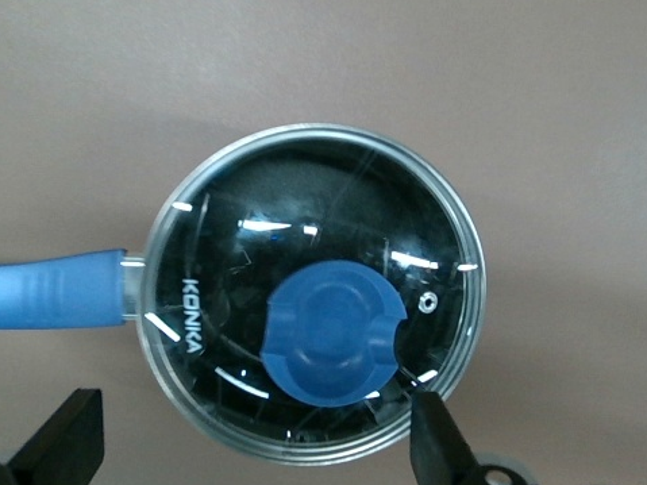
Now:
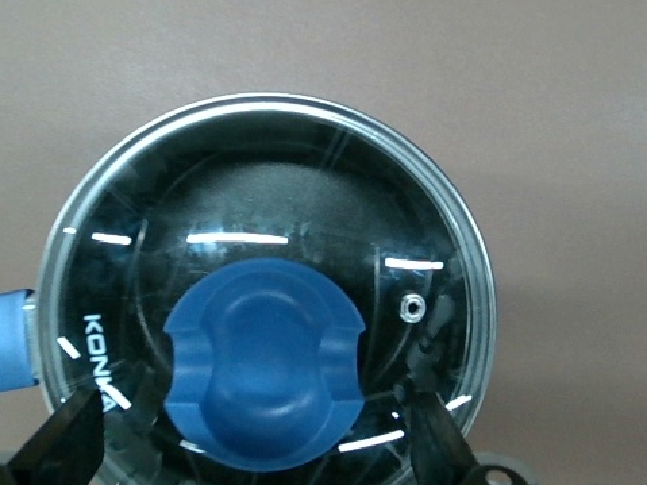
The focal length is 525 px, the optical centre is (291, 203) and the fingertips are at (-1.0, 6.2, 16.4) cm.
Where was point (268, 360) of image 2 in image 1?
[333, 331]
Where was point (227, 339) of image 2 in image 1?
[307, 313]
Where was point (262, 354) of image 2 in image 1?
[329, 326]
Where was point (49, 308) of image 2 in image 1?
[152, 269]
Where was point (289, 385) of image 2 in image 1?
[345, 350]
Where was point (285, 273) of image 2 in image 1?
[355, 272]
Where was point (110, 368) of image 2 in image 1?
[199, 320]
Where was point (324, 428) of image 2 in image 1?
[368, 382]
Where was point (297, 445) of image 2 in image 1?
[348, 391]
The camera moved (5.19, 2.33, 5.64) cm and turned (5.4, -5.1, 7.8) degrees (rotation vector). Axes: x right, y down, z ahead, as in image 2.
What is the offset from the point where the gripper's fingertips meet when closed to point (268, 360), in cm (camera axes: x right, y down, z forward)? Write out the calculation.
Same point in image 1: (333, 331)
Lens distortion: small
Corrected for the turn = (333, 331) rotated by (-5.4, 5.1, -7.8) degrees = (403, 376)
Shift in x = 403 − 268 = 135 px
Pixels from centre = 403 − 291 = 112 px
Depth = (focal length × move right − pixels from centre × move ahead) ÷ shift = (525 × 5.19 − 112 × 5.64) ÷ 135 = (2724.75 − 631.68) ÷ 135 = 2093.07 ÷ 135 = 15.5 cm
Right of the camera = (x − centre x) × depth ÷ focal length = (268 − 291) × 15.5 ÷ 525 = -0.7 cm
Down from the camera = (y − centre y) × depth ÷ focal length = (360 − 203) × 15.5 ÷ 525 = 4.6 cm
Offset = (right, down, depth) − fingertips = (-0.7, 4.6, 15.5) − (-1.0, 6.2, 16.4) = (0.3, -1.6, -0.9) cm
Would the fingertips close on that exact spot? maybe
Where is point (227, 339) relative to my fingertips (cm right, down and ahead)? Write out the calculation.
Same point in image 1: (307, 313)
Lens distortion: small
Corrected for the turn = (307, 313) rotated by (-5.4, 5.1, -7.8) degrees = (374, 360)
Shift in x = 374 − 227 = 147 px
Pixels from centre = 374 − 291 = 83 px
Depth = (focal length × move right − pixels from centre × move ahead) ÷ shift = (525 × 5.19 − 83 × 5.64) ÷ 147 = (2724.75 − 468.12) ÷ 147 = 2256.63 ÷ 147 = 15.4 cm
Right of the camera = (x − centre x) × depth ÷ focal length = (227 − 291) × 15.4 ÷ 525 = -1.9 cm
Down from the camera = (y − centre y) × depth ÷ focal length = (339 − 203) × 15.4 ÷ 525 = 4.0 cm
Offset = (right, down, depth) − fingertips = (-1.9, 4.0, 15.4) − (-1.0, 6.2, 16.4) = (-0.9, -2.2, -1.0) cm
Would the fingertips close on that exact spot? no
